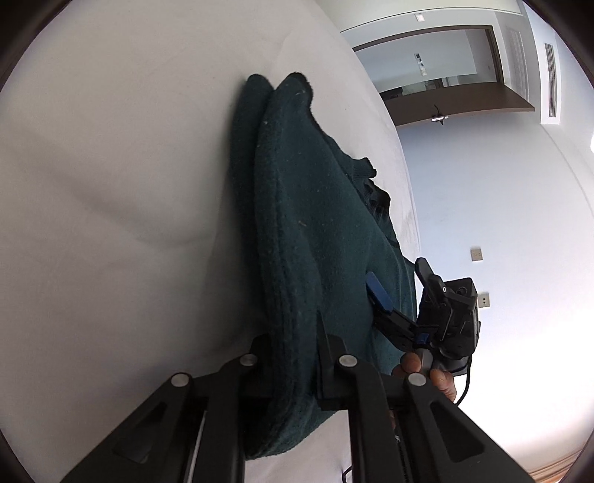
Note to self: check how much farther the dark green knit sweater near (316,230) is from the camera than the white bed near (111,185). 9.9 cm
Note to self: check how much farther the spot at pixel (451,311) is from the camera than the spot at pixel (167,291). 11.6 cm
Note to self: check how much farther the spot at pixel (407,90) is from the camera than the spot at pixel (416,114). 95.3 cm
